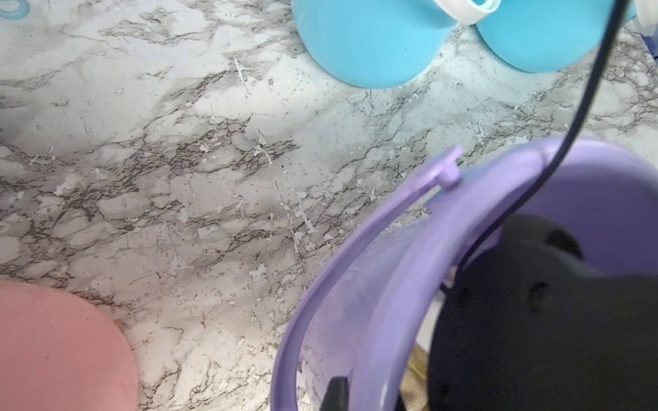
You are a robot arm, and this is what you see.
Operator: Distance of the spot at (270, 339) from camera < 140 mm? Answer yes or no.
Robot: no
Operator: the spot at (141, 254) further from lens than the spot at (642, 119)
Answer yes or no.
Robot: no
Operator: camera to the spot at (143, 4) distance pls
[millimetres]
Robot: approximately 330 mm
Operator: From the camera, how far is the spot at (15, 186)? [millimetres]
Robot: approximately 270 mm
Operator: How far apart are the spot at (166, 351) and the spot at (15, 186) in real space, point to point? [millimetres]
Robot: approximately 181 mm
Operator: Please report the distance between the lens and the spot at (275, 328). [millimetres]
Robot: approximately 257 mm
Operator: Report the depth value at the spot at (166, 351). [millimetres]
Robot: approximately 245 mm
